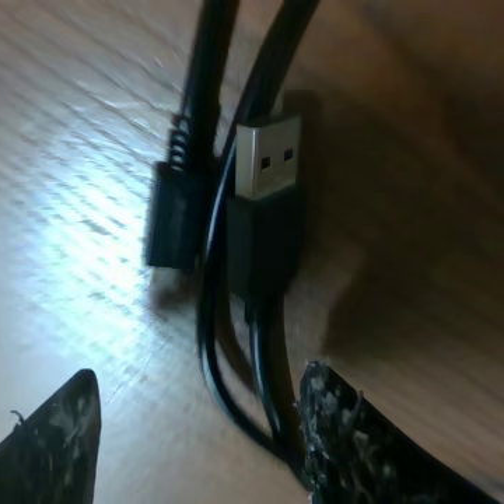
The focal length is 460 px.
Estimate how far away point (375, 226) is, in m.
0.089
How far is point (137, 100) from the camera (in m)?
0.089
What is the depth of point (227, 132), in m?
0.088
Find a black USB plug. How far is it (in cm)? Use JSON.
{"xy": [265, 209], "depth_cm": 8.4}
